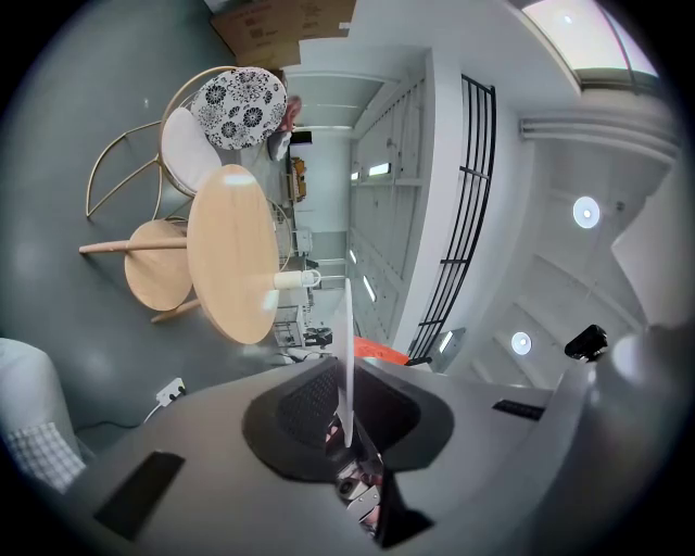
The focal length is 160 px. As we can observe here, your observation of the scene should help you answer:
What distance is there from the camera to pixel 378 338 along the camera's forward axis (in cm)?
438.4

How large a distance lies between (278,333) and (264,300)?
2487mm

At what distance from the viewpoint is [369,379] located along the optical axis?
8.5 cm

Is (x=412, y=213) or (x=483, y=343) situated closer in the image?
(x=412, y=213)

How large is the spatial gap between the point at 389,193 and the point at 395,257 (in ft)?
4.673

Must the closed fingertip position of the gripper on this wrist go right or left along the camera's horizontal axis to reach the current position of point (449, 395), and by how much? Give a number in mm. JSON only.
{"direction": "right", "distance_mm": 36}

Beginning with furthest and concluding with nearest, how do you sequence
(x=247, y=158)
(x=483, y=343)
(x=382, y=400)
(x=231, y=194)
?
(x=483, y=343)
(x=247, y=158)
(x=231, y=194)
(x=382, y=400)

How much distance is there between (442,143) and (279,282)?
2.368 metres

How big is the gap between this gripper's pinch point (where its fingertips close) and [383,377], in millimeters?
35

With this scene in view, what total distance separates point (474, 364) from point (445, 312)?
2.097 meters

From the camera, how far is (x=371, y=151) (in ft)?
12.548

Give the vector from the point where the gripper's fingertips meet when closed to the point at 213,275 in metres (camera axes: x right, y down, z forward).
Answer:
(-0.282, -0.061, 0.183)

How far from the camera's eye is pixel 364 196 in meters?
4.763

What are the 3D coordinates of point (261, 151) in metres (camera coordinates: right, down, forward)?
(-1.716, -2.662, 2.696)

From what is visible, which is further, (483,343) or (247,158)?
(483,343)

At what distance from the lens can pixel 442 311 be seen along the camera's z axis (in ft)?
10.319

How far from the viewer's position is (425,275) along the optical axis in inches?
95.57

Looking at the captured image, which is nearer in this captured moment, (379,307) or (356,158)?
(379,307)

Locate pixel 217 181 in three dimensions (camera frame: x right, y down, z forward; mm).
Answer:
(-294, -228, 294)

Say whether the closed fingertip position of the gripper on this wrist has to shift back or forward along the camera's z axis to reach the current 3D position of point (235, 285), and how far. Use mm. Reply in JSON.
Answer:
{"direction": "forward", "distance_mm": 271}

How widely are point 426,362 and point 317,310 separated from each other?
13.481 ft

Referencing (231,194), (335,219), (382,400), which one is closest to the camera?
(382,400)

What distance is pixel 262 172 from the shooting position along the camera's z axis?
286.2 centimetres

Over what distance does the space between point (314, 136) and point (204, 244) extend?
20.857 feet

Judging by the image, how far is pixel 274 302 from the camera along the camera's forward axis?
67.4cm

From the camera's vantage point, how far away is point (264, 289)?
580mm

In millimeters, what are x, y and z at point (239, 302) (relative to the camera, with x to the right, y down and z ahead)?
(-280, 63, 396)
